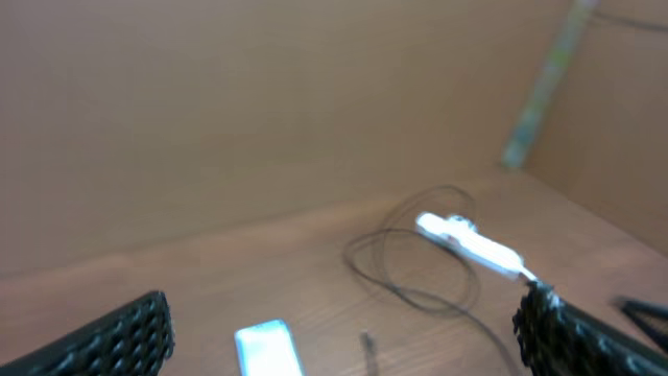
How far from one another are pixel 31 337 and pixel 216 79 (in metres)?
0.475

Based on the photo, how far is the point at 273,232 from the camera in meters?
0.730

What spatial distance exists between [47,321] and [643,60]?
1250 mm

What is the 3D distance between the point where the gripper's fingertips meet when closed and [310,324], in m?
0.499

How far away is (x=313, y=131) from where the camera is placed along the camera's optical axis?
0.698 meters

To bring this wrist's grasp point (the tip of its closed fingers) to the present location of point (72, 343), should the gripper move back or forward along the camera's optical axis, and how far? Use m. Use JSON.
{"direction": "back", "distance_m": 0.037}

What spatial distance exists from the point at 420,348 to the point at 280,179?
417mm

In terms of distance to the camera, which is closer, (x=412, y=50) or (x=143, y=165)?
(x=143, y=165)

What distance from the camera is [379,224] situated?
78.3 centimetres

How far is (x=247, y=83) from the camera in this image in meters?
0.584

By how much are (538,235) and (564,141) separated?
1.024 ft

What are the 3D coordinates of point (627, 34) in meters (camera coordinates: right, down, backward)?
(0.664, -0.348, -0.762)

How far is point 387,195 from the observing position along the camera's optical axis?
882mm

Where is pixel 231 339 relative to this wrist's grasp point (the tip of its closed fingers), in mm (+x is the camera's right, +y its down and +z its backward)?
(-159, 199, -426)

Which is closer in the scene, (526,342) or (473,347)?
(526,342)

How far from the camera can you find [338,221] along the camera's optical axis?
776 mm

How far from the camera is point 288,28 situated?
566 mm

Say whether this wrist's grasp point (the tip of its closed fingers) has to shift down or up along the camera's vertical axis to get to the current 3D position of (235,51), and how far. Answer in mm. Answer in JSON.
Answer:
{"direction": "up", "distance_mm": 256}

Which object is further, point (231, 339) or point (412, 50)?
point (412, 50)

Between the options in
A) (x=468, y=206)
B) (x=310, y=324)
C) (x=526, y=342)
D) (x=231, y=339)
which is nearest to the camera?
(x=526, y=342)

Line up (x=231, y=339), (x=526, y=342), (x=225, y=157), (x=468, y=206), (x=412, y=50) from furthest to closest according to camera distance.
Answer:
(x=468, y=206) → (x=412, y=50) → (x=225, y=157) → (x=231, y=339) → (x=526, y=342)

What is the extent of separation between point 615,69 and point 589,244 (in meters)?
0.419

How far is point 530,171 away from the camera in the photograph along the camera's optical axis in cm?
104.0

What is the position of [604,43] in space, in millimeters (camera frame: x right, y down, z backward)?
(646, -348, -803)

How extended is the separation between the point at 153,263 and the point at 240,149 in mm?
265

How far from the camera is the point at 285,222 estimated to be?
75.6 centimetres

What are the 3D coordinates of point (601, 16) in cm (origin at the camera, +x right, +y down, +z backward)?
(63.5, -41.1, -80.0)
